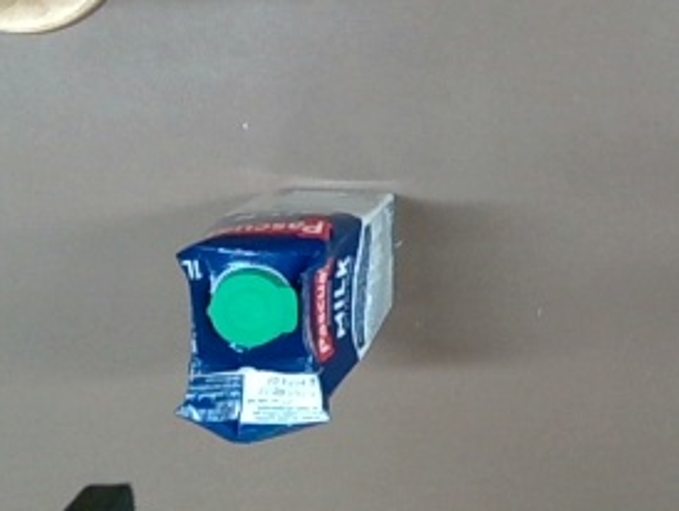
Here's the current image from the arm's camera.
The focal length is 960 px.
Looking at the spot at pixel [340, 224] and the spot at pixel [18, 254], the camera sits closer to the spot at pixel [340, 224].
The z-distance from the camera to the spot at pixel [313, 23] is 565 millimetres.
Looking through the camera, the spot at pixel [100, 465] is about 639 millimetres away.
The actual distance between the spot at pixel [313, 23] and the spot at pixel [26, 256] is close to 227 millimetres.
The estimated depth of the spot at pixel [437, 373] from the camera is 596 millimetres.
Between the spot at pixel [18, 254] and the spot at pixel [581, 177], the distance is 345 millimetres.
Measured from the camera, the spot at pixel [26, 256] is 619 millimetres away.
